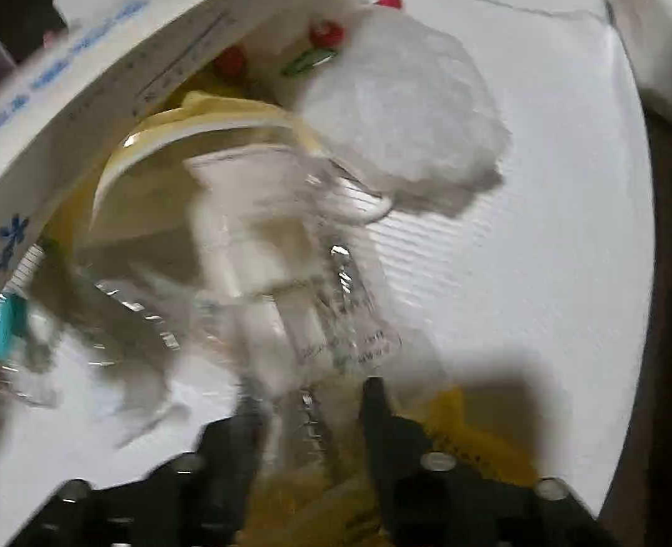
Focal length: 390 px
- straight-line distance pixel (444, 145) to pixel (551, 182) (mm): 68
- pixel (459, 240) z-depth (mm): 182
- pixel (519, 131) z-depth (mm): 204
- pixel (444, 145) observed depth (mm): 181
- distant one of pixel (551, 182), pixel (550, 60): pixel (550, 60)
